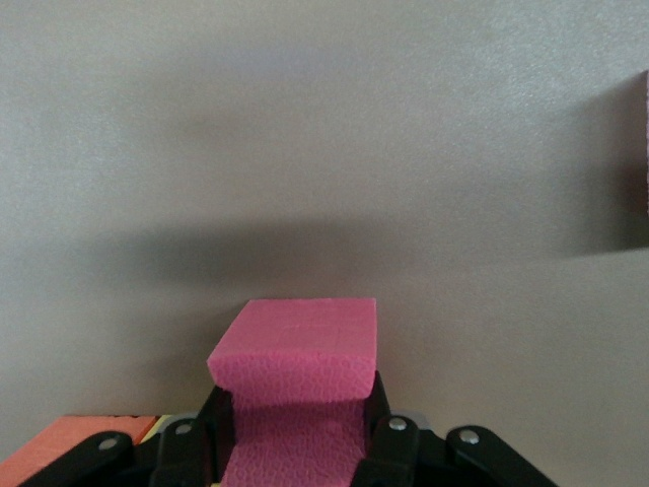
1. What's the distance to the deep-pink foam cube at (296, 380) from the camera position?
Looks like 13.4 cm.
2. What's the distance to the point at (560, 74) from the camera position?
Looks like 15.3 cm.
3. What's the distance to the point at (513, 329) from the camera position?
Looks like 17.7 cm.
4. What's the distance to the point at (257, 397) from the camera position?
Looks like 13.6 cm.
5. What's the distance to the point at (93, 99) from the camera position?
Looks like 18.4 cm.
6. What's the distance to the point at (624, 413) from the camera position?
Looks like 17.8 cm.
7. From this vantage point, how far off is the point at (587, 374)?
I'd say 17.6 cm.
